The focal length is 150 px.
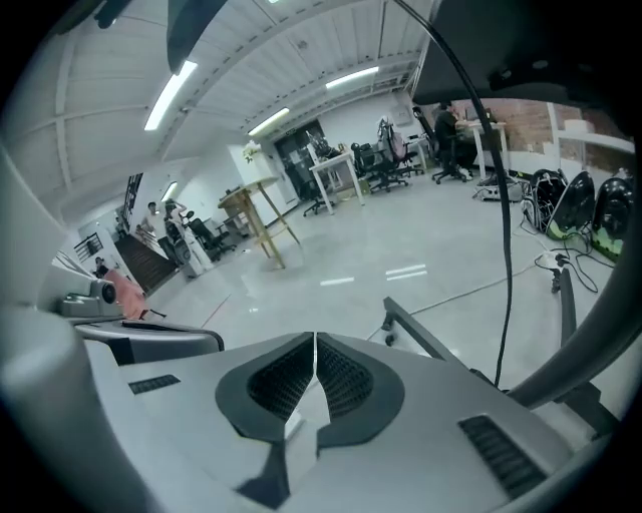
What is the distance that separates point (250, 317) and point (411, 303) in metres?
0.894

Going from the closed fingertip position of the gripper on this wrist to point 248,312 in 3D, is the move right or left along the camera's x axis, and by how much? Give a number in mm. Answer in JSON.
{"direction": "left", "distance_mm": 457}

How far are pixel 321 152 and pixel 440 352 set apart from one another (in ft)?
7.975

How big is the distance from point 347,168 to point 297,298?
2804 mm

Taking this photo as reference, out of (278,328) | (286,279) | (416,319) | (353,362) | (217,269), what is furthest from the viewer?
(217,269)

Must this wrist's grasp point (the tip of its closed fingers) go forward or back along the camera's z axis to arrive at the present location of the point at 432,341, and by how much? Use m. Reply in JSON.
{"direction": "forward", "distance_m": 0.193}

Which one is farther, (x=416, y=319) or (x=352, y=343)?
(x=416, y=319)

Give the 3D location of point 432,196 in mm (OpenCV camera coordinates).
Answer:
(1330, -713, 1439)

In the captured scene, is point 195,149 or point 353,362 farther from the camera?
point 195,149

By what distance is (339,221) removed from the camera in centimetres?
187.4

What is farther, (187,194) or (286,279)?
(187,194)

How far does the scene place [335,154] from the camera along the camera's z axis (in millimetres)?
1878

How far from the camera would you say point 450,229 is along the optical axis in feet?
2.693

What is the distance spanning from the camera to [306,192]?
276.2cm

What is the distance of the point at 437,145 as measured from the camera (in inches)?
58.32

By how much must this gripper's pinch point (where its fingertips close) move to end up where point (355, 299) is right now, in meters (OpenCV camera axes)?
(0.187, 0.139, 0.589)

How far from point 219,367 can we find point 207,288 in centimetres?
223.9

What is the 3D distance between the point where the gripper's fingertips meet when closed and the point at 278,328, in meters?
0.706

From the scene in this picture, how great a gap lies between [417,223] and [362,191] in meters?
2.054

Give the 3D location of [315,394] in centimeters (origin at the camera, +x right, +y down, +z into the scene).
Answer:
(-0.6, 43.4, 39.0)

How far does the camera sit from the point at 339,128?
400.9cm

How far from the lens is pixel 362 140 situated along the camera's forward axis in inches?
160.02

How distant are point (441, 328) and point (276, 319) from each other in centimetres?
75.4

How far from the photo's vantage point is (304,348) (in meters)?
0.097

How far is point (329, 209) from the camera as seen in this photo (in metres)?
2.288

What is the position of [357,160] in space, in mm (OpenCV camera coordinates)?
(929, -2268, 3108)

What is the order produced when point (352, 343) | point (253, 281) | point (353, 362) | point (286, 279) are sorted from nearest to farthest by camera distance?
point (353, 362) < point (352, 343) < point (286, 279) < point (253, 281)
